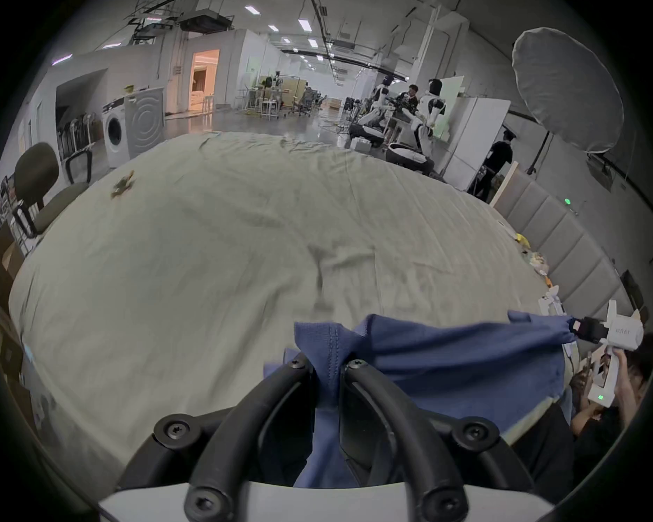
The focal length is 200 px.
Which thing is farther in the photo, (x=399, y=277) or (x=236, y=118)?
(x=236, y=118)

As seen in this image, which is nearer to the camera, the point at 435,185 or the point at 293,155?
the point at 293,155

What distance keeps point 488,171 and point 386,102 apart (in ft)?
7.72

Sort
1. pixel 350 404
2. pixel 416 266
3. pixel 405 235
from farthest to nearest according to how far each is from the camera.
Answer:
pixel 405 235
pixel 416 266
pixel 350 404

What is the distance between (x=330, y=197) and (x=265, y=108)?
17.061 ft

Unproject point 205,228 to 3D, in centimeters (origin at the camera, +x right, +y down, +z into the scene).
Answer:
(-20.8, -5.7, 29.9)

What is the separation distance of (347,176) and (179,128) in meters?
4.60

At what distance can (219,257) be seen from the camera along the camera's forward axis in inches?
10.46

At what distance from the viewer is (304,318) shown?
0.23 metres

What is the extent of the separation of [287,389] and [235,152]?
0.73 meters

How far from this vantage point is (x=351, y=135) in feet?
10.84

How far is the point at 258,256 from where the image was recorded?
0.929 feet

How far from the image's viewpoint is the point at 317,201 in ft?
1.42

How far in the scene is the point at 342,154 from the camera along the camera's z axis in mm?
794

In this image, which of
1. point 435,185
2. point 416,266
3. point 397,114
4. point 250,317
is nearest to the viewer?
point 250,317

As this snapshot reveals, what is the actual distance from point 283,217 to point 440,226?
43.9 cm

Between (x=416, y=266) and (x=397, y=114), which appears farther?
(x=397, y=114)

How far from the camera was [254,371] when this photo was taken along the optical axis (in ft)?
0.58

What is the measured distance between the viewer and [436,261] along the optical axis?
386mm

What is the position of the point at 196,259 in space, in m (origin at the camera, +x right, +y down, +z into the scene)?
(-0.191, -0.003, 0.252)

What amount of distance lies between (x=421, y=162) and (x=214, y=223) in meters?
2.94

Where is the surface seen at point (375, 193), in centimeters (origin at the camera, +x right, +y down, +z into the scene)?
(14.2, -20.0, 55.1)

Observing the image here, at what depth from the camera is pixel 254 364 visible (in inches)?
7.14
